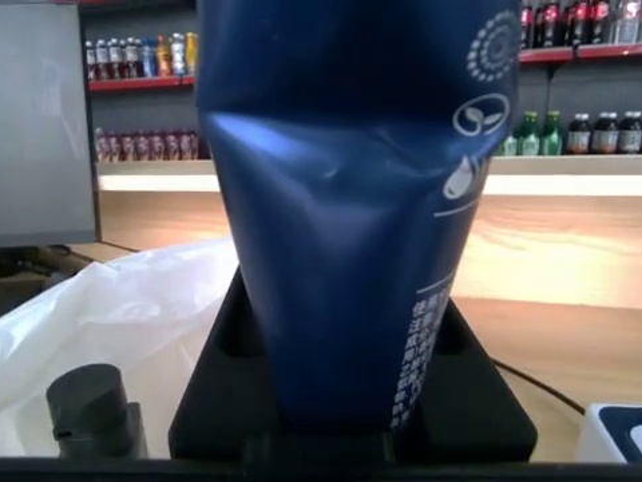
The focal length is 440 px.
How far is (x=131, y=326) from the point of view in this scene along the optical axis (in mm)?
224

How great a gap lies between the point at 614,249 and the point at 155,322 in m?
0.533

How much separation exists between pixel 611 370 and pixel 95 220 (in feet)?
1.922

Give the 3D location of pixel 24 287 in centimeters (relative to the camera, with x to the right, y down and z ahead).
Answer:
(-44.6, 7.0, 63.7)

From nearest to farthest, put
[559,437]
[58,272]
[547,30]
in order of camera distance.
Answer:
[559,437] → [58,272] → [547,30]

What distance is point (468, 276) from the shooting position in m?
0.587

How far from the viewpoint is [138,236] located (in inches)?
26.98

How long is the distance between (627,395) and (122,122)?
2169 millimetres

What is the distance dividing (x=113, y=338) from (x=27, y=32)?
485mm

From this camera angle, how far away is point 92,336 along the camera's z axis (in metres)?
0.205

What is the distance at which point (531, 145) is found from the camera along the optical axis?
1.770 m

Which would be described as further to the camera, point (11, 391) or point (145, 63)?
point (145, 63)

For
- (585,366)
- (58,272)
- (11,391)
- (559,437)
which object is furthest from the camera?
(58,272)

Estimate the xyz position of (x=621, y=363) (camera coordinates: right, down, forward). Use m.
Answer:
(0.294, 0.120, 0.447)

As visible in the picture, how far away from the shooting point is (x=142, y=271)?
226mm

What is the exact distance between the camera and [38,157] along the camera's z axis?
0.519 metres

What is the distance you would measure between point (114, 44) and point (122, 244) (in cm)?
156.1

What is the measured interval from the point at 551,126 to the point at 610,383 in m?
1.575

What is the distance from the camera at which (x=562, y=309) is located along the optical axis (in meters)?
0.550

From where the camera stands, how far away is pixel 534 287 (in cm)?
57.2

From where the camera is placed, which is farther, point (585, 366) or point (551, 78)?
point (551, 78)

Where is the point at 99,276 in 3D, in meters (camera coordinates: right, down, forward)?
(-0.108, 0.017, 0.208)

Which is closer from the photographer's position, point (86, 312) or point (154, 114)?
point (86, 312)
